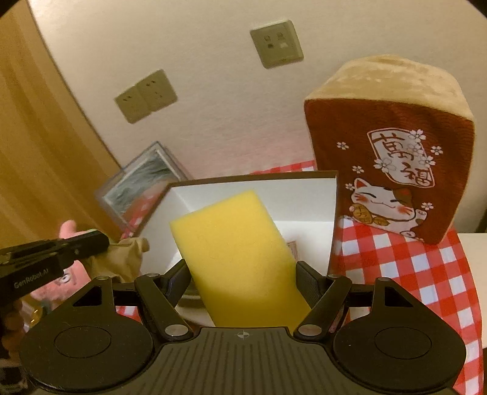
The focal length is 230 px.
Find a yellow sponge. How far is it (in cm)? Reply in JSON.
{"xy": [240, 262], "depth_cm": 13.7}
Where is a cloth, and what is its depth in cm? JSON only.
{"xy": [389, 122], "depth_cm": 20.6}
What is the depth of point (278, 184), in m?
0.37
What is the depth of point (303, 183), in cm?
34.8
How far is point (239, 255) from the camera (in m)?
0.14
